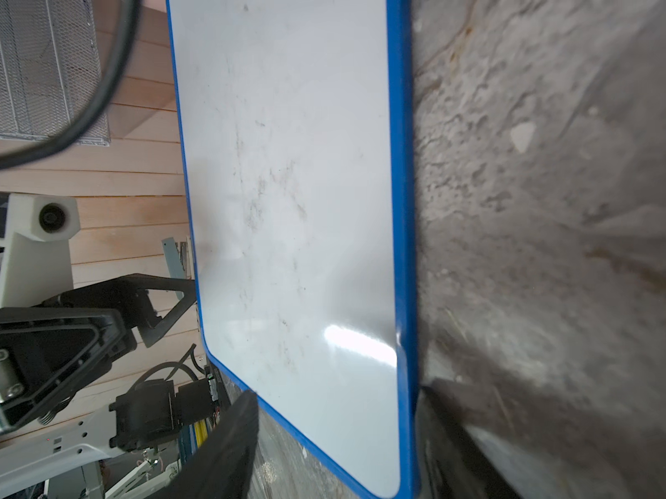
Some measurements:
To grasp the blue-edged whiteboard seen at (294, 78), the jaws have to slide left.
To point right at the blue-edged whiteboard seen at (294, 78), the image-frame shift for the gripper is up.
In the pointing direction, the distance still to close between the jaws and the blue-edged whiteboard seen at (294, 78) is 7 centimeters.
